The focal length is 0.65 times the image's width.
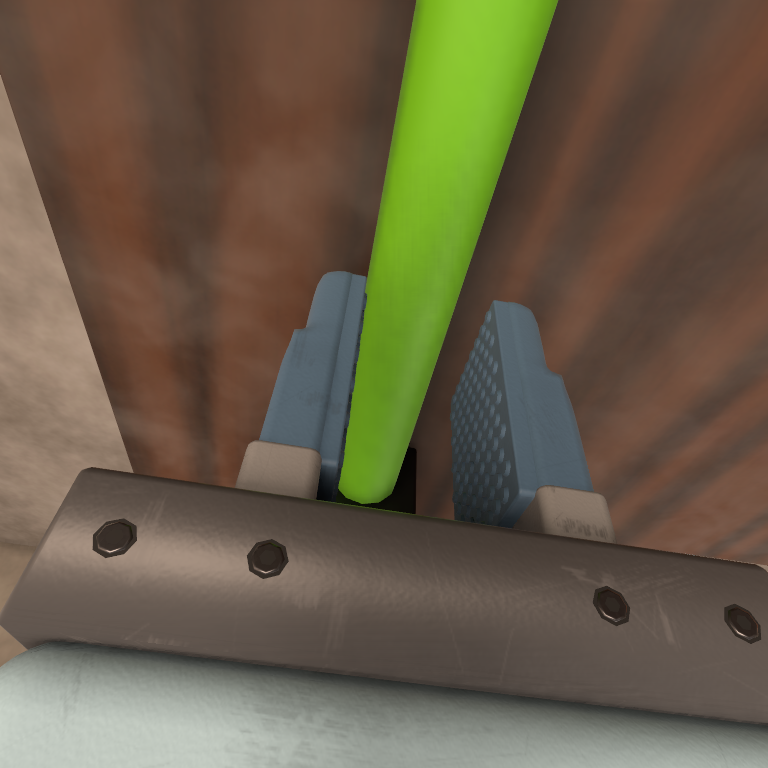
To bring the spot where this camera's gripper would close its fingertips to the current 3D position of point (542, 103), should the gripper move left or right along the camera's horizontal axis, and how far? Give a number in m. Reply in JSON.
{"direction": "right", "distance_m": 0.036}

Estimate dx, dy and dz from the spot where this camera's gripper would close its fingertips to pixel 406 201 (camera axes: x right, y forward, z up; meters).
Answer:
(-0.002, 0.001, 0.037)

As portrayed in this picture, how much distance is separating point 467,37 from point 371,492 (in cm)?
16.9

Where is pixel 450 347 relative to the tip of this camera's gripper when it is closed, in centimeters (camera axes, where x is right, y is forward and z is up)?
(1.9, 7.7, 0.5)

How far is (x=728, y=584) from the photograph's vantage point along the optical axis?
0.069m

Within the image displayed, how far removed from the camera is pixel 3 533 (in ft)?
5.342

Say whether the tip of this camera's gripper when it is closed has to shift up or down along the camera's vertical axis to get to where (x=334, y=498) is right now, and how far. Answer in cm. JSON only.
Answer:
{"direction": "down", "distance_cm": 3.0}

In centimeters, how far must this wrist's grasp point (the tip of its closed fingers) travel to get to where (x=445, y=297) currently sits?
2.8

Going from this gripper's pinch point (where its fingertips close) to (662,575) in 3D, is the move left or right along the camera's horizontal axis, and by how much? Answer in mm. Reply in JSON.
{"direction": "right", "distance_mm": 30}

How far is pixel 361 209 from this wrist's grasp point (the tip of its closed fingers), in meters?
0.061

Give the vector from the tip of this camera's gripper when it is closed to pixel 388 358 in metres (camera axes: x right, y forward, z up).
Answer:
(-0.006, 0.037, -0.001)

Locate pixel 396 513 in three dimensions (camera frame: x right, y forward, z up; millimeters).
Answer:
(2, 68, -17)

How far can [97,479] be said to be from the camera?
64mm

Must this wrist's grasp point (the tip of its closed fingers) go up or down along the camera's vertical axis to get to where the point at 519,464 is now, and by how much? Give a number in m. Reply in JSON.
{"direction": "down", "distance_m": 0.023}

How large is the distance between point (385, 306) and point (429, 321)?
1.4 cm

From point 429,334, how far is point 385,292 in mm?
20

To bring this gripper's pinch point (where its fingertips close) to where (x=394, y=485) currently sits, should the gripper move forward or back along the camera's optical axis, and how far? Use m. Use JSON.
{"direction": "forward", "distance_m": 0.104}

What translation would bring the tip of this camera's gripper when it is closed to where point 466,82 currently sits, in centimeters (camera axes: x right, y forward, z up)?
(1.0, -2.2, 5.5)

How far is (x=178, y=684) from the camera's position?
5.1cm

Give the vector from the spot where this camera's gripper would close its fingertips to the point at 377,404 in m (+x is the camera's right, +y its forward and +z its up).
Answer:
(-0.010, 0.053, -0.017)
